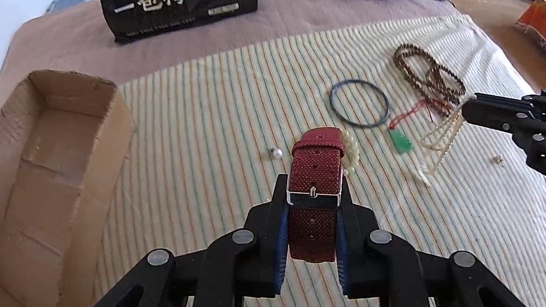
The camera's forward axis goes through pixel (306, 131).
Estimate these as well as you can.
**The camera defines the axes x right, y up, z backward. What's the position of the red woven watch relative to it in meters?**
(0.003, -0.023, -0.107)

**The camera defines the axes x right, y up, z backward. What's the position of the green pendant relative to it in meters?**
(0.100, -0.032, -0.287)

